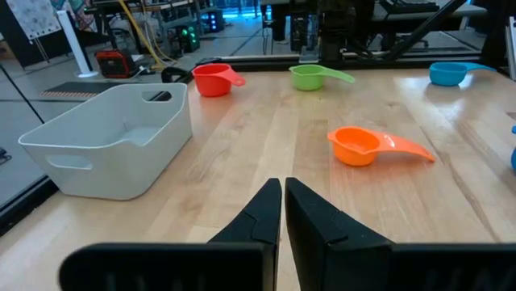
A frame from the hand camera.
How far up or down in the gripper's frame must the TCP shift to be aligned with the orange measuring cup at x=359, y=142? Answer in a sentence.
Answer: The up/down move of the end effector in its own frame that lines it up with the orange measuring cup at x=359, y=142 is 57 millimetres down.
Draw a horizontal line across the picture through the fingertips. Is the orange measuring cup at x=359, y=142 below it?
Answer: No.
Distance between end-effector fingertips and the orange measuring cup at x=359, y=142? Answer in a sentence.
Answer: The Euclidean distance from the gripper fingertips to the orange measuring cup at x=359, y=142 is 270 millimetres.
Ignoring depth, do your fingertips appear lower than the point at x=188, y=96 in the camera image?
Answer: Yes.
